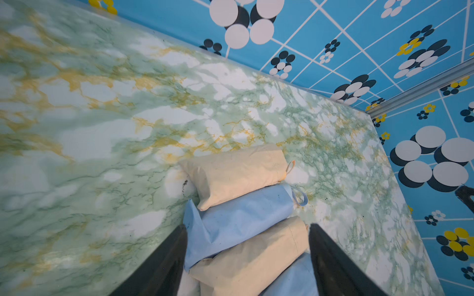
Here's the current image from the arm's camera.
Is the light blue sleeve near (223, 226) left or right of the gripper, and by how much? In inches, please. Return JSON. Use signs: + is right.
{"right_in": -1.0}
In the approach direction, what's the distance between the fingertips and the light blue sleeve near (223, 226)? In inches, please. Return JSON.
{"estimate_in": 2.9}
